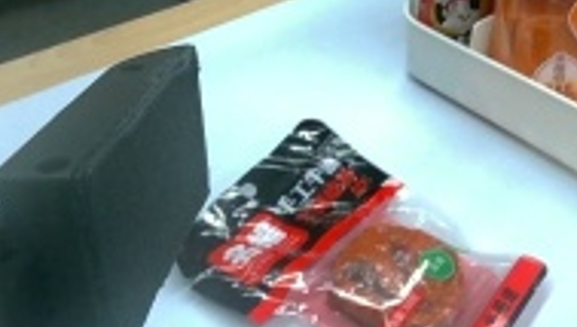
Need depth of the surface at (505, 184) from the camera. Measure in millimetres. around 373 millimetres
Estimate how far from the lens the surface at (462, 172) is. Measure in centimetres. around 38.2 centimetres
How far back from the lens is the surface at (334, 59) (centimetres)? around 47.3 centimetres
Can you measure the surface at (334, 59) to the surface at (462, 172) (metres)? around 0.140 metres
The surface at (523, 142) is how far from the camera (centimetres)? around 40.2 centimetres
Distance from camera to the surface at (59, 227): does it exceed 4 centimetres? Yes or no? yes
